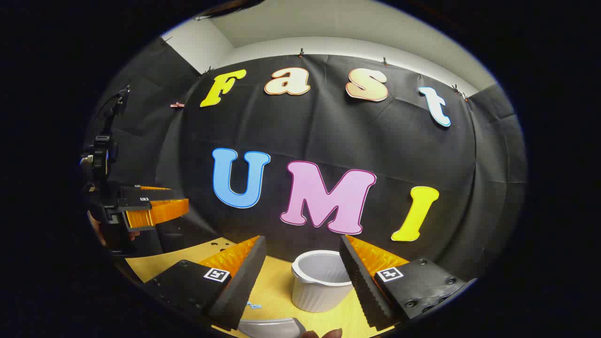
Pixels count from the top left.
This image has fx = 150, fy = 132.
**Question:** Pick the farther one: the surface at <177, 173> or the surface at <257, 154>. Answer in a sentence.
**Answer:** Of the two, the surface at <177, 173> and the surface at <257, 154>, the farther is the surface at <177, 173>.

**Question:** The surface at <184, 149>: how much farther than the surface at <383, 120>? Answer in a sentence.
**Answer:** Depth-wise, the surface at <184, 149> exceeds the surface at <383, 120> by 24.6 centimeters.

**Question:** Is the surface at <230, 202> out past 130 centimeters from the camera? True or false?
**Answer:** false

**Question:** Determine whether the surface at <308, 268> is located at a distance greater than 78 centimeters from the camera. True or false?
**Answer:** false

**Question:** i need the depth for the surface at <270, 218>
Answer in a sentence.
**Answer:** The range from the camera to the surface at <270, 218> is 57.6 centimeters.

